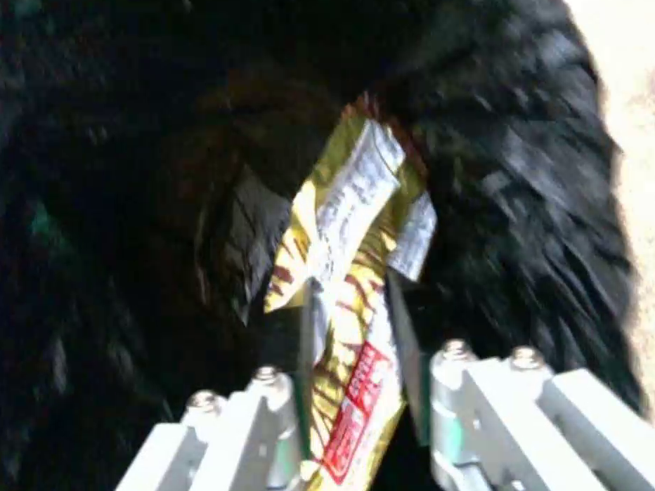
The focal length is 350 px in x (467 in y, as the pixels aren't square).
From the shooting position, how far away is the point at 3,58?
13.2 cm

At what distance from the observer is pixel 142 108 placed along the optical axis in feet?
0.593

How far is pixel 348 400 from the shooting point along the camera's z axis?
0.132m

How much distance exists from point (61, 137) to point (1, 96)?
0.025m

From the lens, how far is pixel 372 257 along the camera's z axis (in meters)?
0.143

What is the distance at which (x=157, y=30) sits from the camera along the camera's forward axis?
0.163 m

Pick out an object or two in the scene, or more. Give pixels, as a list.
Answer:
- trash bin (520, 166)

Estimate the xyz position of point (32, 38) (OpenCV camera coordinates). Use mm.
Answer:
(-118, -62, 136)

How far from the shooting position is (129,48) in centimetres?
16.1

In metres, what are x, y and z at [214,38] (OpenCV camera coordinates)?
(-0.059, -0.081, 0.178)

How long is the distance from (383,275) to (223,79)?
130mm

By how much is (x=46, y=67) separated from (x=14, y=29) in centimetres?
1.4

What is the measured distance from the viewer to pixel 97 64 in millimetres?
156

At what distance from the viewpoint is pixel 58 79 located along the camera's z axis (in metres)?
0.149
